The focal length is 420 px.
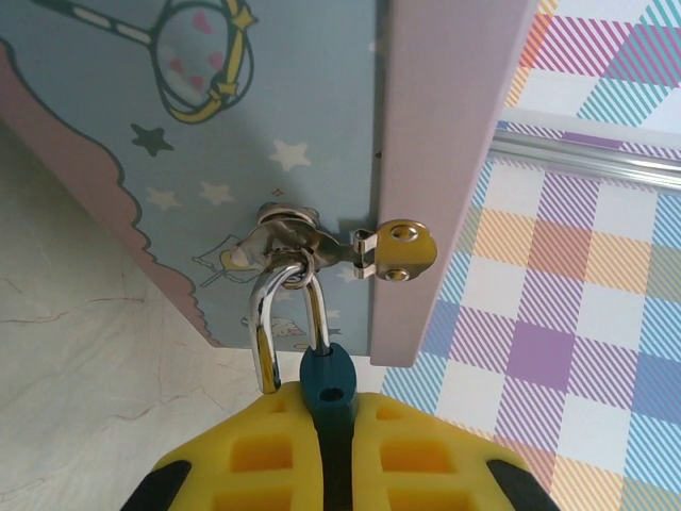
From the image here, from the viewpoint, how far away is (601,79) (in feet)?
1.808

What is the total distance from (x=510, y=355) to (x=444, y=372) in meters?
0.104

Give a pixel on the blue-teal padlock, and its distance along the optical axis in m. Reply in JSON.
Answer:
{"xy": [325, 380], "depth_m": 0.079}

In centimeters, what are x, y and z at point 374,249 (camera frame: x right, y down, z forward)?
(0.8, -0.1, 8.4)

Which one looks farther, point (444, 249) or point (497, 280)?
point (497, 280)

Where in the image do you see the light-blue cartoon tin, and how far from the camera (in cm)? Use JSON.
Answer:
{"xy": [213, 160], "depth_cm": 6.9}

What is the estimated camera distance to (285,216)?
0.078m

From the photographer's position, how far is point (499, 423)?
0.618m

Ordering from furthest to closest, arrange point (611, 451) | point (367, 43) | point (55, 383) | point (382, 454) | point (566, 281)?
point (566, 281) → point (611, 451) → point (55, 383) → point (382, 454) → point (367, 43)

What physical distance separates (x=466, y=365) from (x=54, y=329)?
0.619 m

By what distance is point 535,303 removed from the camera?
658mm

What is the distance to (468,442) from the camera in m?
0.069

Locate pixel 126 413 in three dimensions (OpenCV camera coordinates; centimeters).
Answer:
(-8.2, 6.2, 16.3)

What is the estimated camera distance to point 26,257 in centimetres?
10.7

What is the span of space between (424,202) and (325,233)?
0.065 feet

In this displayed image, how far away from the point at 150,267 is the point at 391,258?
6.0cm

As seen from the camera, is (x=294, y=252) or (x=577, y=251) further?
(x=577, y=251)

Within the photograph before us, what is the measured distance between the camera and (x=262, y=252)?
0.085m

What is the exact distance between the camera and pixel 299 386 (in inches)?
3.46
